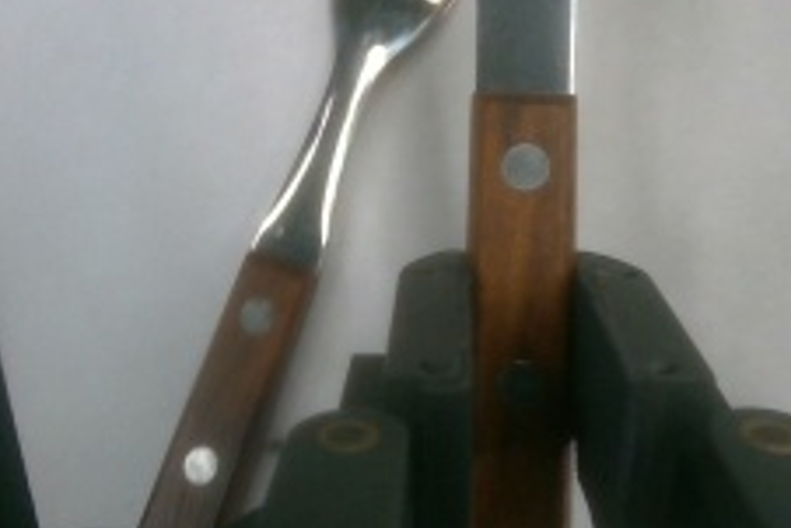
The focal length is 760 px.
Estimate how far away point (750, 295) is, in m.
0.142
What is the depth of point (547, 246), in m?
0.085
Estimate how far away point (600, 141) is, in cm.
14.4
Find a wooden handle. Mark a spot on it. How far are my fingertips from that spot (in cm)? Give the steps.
Where the fingertips would meet: at (510, 321), depth ≈ 11.2 cm
Wooden handle: at (222, 424), depth ≈ 13.1 cm
Ahead = object depth - fingertip depth = 13.1 - 11.2 = 1.9 cm
Right of the fingertips ≈ -4.8 cm
Down from the fingertips ≈ 1.9 cm
Total distance = √(ahead² + right² + down²) = √(1.9² + (-4.8)² + 1.9²) = 5.5 cm
